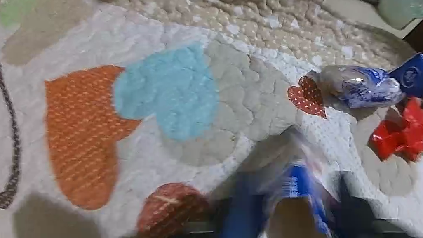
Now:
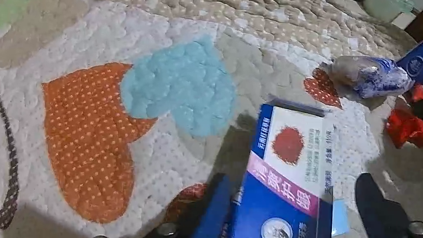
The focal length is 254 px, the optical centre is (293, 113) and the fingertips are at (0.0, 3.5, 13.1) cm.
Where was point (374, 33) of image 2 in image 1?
[370, 42]
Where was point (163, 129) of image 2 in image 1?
[147, 130]
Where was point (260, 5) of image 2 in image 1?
[253, 12]
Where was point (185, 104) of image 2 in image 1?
[169, 109]
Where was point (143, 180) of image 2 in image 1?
[126, 175]
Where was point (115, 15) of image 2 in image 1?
[115, 19]
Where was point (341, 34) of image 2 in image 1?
[335, 41]
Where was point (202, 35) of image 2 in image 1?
[193, 41]
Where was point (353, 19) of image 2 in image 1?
[349, 26]
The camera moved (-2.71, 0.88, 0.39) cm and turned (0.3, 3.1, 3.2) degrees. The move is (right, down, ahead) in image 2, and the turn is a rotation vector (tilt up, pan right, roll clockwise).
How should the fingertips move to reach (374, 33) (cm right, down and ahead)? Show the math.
Match in image 1: (370, 42)
Lens distortion: small
Without the rotation = (370, 42) rotated by (-0.3, -3.1, -3.2) degrees = (351, 41)
Disparity in x = 351 - 374 = -23 px
Pixels from centre = 351 - 293 = 58 px
Depth = (focal length · move right - pixels from centre · move ahead) / disparity = (254 · (-2.71) - 58 · 0.39) / (-23) = (-688.34 - 22.62) / (-23) = -710.96 / (-23) = 30.9 cm
Right of the camera ≈ 10.6 cm
Down from the camera ≈ -10.4 cm
Offset = (right, down, depth) - fingertips = (10.6, -10.4, 30.9) - (0.0, 3.5, 13.1) = (10.6, -13.9, 17.8) cm
Between the fingers? no
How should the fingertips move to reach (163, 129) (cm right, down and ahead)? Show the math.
Match in image 1: (147, 130)
Lens distortion: too large to triangulate
Estimated depth ≈ 15.2 cm
Right of the camera ≈ -8.6 cm
Down from the camera ≈ 1.1 cm
Offset = (right, down, depth) - fingertips = (-8.6, 1.1, 15.2) - (0.0, 3.5, 13.1) = (-8.6, -2.4, 2.1) cm
Between the fingers? no
